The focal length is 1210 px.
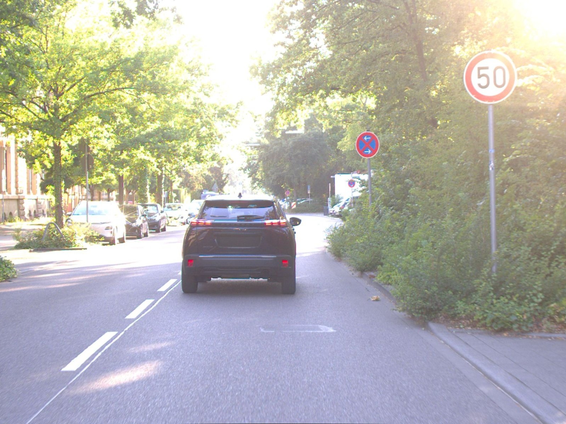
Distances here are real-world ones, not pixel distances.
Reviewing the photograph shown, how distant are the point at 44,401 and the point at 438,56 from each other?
24633 mm

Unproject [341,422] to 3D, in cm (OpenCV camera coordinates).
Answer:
(40, 142, 822)

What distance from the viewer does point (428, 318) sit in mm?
13979

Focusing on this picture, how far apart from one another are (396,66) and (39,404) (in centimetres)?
2541

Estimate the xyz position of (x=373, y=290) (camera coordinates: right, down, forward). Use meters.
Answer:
(1.47, 1.26, 19.59)

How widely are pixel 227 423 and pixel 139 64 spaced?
102 ft

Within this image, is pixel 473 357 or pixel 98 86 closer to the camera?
pixel 473 357

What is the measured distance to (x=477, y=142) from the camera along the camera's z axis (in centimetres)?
2059

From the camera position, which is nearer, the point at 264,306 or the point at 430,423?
the point at 430,423

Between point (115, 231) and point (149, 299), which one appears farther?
point (115, 231)

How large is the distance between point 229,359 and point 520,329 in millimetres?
3332

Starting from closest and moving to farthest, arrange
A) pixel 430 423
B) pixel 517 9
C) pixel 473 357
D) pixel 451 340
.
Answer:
pixel 430 423 < pixel 473 357 < pixel 451 340 < pixel 517 9

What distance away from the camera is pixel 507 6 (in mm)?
22549

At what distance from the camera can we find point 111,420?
8.14 metres

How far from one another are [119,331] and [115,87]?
1051 inches

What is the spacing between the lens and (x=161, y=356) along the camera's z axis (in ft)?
36.9

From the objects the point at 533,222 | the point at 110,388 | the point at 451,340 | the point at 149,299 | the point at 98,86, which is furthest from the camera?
the point at 98,86

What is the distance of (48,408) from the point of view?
8.50 m

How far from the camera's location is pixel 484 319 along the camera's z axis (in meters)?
13.2

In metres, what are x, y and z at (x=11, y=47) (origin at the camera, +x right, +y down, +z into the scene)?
(-5.33, -3.21, 23.74)

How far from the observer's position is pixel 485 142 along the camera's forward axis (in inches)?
817

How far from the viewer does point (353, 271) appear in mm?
24820

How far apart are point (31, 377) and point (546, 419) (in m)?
4.24
